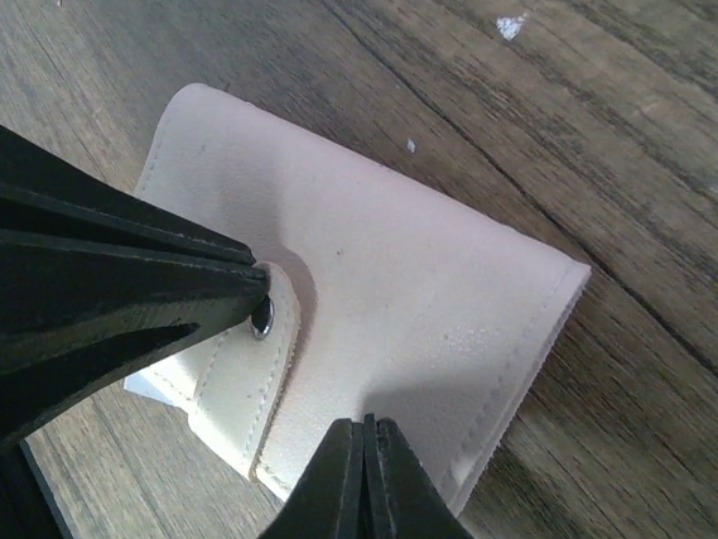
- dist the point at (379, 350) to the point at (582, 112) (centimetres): 6.0
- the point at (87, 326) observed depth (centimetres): 6.5
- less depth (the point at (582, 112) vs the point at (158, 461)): point at (582, 112)
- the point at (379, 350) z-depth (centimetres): 9.4
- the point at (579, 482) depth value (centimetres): 9.3
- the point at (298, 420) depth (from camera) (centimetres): 10.3
